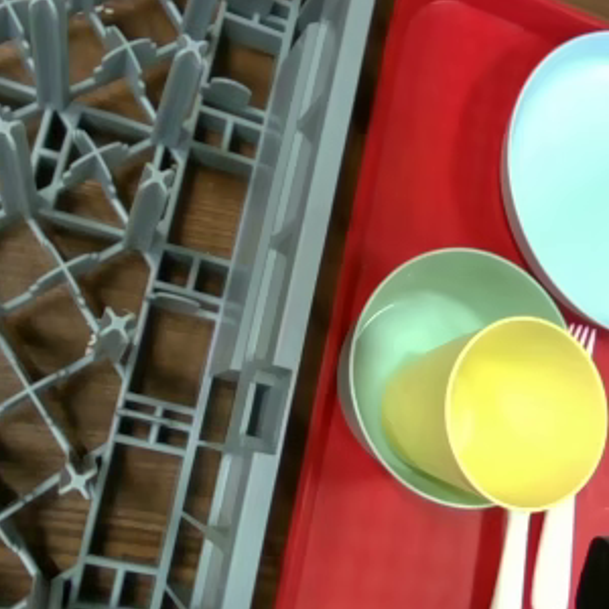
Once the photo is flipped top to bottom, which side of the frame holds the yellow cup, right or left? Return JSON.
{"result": "right"}
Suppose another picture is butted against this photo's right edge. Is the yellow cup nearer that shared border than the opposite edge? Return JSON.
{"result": "yes"}
